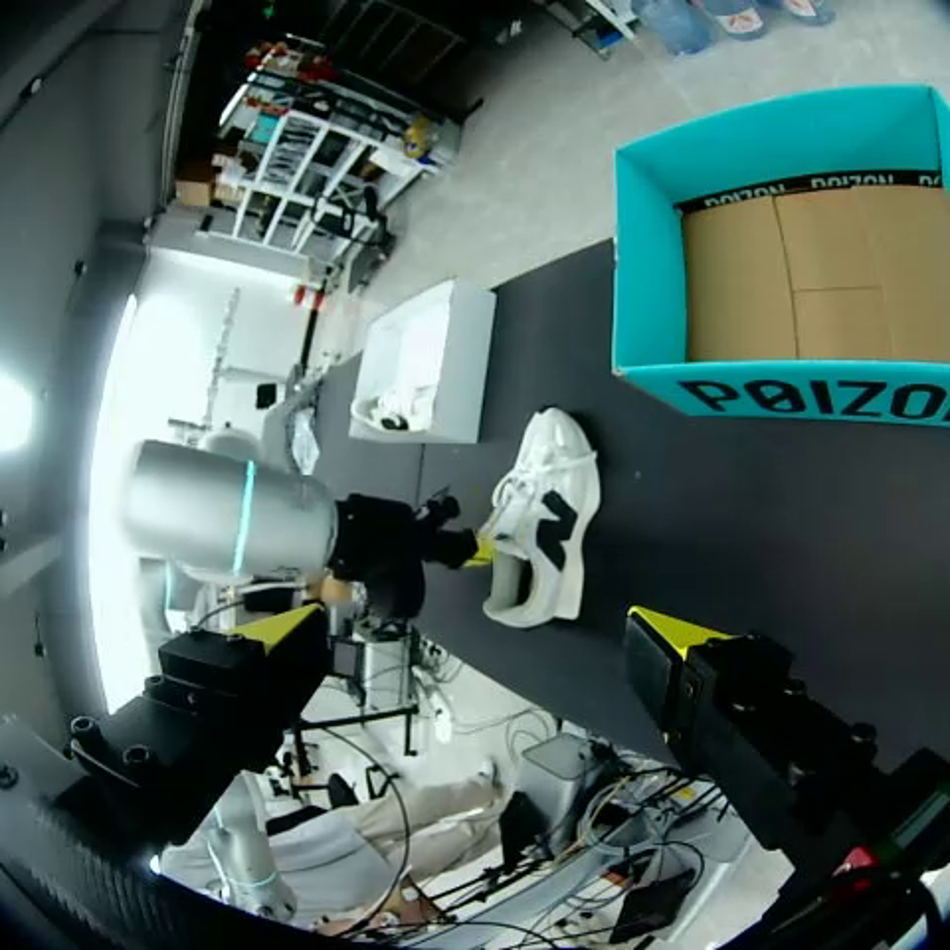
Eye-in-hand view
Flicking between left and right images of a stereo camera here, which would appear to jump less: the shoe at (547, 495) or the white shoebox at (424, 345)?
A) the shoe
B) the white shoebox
B
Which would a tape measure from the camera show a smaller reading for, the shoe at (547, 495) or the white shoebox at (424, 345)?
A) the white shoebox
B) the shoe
B
